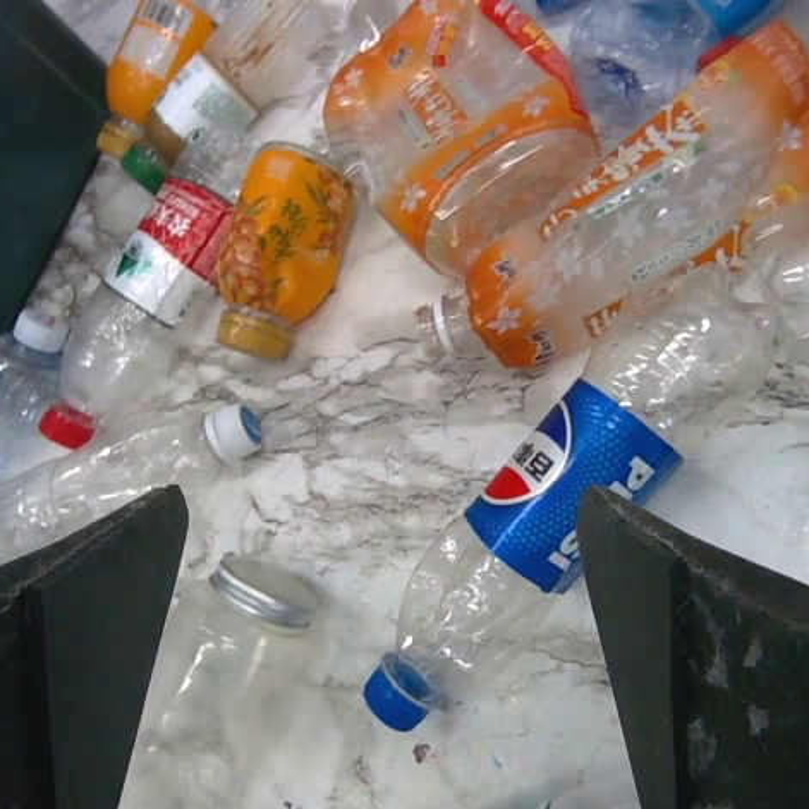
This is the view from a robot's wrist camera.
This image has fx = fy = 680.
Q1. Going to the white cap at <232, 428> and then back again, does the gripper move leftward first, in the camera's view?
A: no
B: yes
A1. B

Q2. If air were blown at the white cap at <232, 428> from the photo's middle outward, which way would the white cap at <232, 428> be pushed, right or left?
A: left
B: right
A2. A

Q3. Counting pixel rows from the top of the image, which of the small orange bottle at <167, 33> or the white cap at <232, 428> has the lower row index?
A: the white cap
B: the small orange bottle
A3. B

